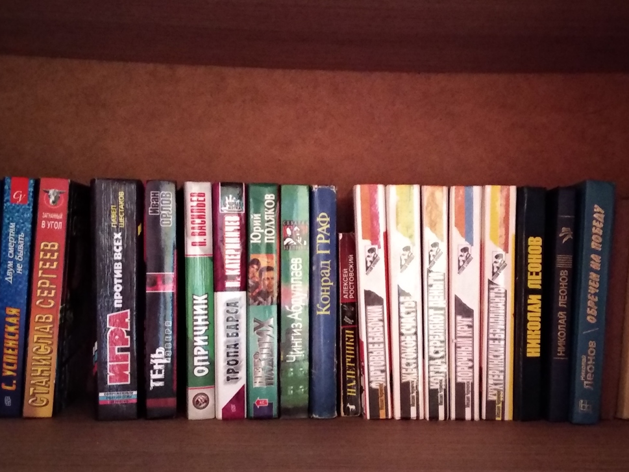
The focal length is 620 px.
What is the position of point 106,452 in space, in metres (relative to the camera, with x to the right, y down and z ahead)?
(-0.22, 0.23, 0.66)

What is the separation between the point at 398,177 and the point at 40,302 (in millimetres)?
533

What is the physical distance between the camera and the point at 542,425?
2.42ft

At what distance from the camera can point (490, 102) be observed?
0.97 metres

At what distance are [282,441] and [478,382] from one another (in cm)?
26

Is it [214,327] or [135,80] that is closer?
[214,327]

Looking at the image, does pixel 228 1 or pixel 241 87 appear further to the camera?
pixel 241 87

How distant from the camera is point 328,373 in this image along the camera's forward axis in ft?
2.54

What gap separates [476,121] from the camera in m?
0.97

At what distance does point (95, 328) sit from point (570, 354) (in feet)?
1.92

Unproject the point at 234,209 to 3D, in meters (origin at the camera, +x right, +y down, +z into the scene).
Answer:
(-0.10, -0.03, 0.77)

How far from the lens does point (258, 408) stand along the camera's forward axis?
0.77 m

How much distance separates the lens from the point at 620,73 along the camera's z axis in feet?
3.16

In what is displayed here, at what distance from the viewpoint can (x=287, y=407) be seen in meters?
0.78

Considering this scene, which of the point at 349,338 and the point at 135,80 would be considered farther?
the point at 135,80

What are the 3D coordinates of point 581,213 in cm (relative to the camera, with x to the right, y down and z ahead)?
(33, -3, 74)

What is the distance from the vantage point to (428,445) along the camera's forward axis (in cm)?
67

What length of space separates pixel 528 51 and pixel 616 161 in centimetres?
25

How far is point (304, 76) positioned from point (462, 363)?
0.50 m

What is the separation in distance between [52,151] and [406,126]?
0.55 m

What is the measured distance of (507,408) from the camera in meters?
0.76
